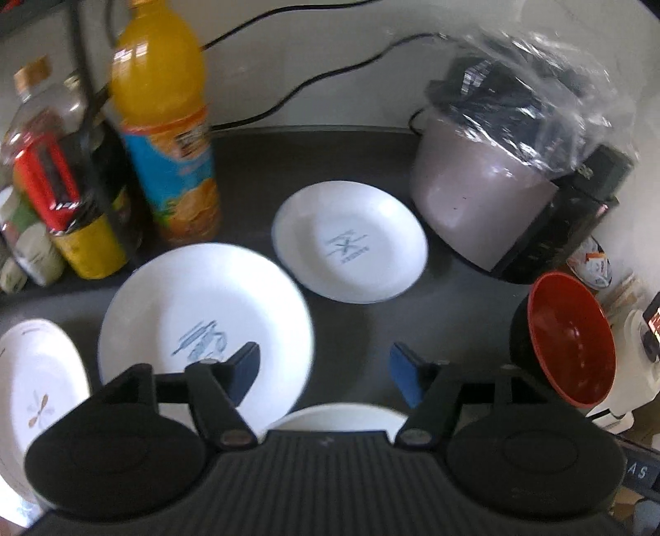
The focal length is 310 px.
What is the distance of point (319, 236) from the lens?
0.369 meters

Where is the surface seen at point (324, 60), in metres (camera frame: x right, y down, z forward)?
(-0.002, -0.289, 0.340)

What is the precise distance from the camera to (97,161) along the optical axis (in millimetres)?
203

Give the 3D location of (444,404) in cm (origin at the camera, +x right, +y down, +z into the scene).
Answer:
(3.2, 3.5, 7.2)

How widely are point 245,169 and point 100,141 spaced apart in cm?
24.0

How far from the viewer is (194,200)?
28.1cm

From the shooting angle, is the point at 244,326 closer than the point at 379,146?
Yes

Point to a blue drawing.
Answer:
(202, 326)

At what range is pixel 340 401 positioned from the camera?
0.272 metres

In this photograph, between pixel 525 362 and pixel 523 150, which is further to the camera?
pixel 525 362

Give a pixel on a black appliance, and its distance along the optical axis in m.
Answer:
[565,231], 0.250 m

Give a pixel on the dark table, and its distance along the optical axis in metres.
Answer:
(363, 313), 0.325 metres

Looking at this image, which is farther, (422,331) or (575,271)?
(575,271)

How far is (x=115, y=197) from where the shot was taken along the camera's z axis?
0.240 meters

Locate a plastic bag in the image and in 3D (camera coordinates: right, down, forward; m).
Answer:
[529,103], at (0.169, -0.142, 0.181)

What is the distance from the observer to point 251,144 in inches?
16.39

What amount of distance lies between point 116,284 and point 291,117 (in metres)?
0.334

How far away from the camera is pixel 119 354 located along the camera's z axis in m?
0.238

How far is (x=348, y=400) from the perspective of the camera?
0.274 meters

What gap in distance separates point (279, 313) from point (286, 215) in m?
0.122

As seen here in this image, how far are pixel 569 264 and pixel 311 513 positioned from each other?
879mm

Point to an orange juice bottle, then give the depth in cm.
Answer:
(165, 124), 20.1 cm
